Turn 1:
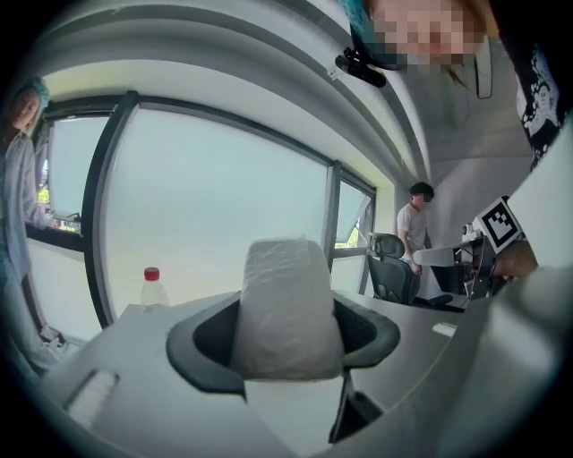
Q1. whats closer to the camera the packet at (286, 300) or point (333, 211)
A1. packet at (286, 300)

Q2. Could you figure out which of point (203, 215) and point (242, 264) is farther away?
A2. point (242, 264)

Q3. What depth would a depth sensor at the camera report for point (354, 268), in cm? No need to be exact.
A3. 162

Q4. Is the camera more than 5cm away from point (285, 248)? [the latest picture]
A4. Yes.

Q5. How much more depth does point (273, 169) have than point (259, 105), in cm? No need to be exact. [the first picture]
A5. 34

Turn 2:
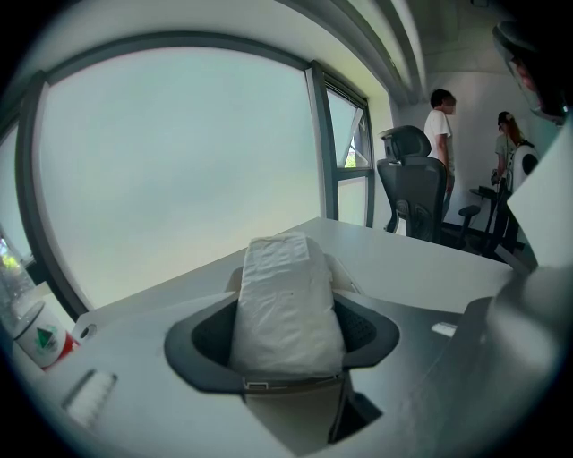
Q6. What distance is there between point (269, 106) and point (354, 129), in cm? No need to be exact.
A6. 124

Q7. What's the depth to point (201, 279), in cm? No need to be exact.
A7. 24

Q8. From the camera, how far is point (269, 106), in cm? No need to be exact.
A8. 62

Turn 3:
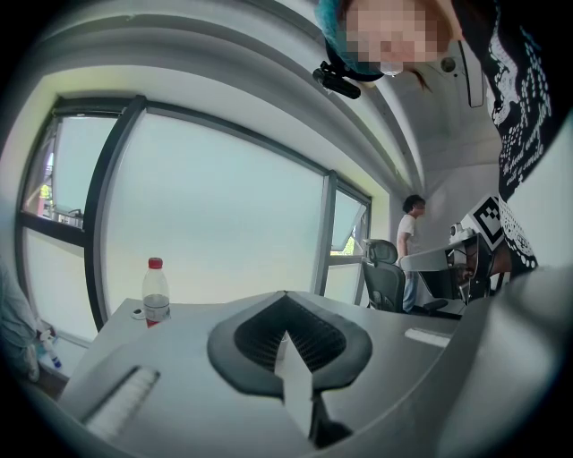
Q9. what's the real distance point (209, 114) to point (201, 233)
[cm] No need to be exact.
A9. 78

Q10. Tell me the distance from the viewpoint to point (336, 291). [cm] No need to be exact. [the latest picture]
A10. 145

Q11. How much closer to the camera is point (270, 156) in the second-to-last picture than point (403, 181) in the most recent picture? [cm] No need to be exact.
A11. 81

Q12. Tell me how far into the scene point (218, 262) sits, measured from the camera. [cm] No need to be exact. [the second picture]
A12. 30

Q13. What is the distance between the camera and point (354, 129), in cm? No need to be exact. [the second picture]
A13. 132

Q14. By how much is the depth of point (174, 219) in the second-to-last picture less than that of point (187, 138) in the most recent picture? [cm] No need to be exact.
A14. 18

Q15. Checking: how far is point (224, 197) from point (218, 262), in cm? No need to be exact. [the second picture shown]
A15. 40

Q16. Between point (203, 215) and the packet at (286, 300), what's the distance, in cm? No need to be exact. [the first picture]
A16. 81

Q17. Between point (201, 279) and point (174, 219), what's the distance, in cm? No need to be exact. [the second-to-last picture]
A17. 41

